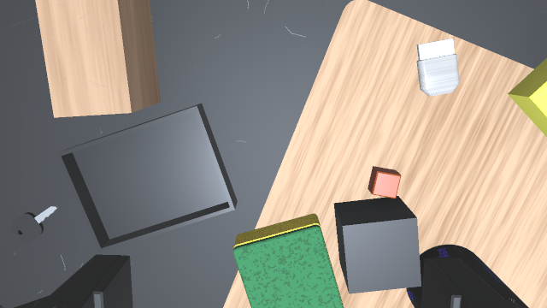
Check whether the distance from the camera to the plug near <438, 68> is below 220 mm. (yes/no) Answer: no
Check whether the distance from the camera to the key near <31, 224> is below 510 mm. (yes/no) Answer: yes
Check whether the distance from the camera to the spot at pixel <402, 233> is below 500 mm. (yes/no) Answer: yes
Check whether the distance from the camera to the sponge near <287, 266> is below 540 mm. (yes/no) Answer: yes
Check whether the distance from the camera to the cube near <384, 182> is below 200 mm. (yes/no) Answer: no
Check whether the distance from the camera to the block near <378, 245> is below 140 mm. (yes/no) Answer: no
